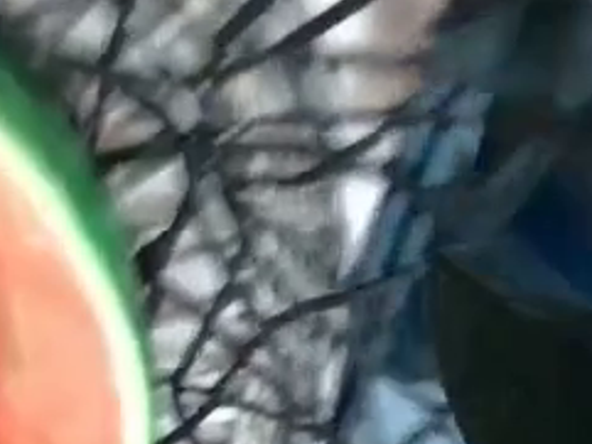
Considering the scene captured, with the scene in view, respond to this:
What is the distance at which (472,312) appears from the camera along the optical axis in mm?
101

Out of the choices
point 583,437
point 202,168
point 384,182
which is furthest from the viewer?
point 384,182

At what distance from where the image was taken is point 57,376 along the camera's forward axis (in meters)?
0.145

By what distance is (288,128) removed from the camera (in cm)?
22.5

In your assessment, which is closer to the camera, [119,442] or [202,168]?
[119,442]

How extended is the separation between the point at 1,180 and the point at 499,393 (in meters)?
0.079

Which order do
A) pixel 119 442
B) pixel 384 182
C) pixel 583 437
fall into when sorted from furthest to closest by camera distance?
1. pixel 384 182
2. pixel 119 442
3. pixel 583 437

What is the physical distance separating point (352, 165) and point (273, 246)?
0.034 m

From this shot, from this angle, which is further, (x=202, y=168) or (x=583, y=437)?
(x=202, y=168)

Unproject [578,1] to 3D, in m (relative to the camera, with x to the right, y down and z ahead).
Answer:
(0.068, -0.055, 0.210)

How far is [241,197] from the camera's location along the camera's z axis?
0.727ft

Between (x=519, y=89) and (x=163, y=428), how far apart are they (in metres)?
0.137

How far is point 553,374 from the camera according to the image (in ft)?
0.286

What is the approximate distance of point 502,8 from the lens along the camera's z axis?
0.228 m

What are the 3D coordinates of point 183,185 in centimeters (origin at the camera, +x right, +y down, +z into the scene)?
(-3.1, -1.0, 21.4)

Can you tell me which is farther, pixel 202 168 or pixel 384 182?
pixel 384 182

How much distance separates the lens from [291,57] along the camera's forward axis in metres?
0.219

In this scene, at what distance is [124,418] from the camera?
0.507ft

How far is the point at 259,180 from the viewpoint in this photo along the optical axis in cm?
22.3

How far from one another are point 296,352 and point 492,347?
0.506 ft

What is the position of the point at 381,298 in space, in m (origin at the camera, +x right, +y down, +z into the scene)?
(0.025, 0.023, 0.261)

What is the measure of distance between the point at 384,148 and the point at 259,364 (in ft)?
0.242

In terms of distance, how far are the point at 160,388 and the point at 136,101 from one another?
3.27 inches
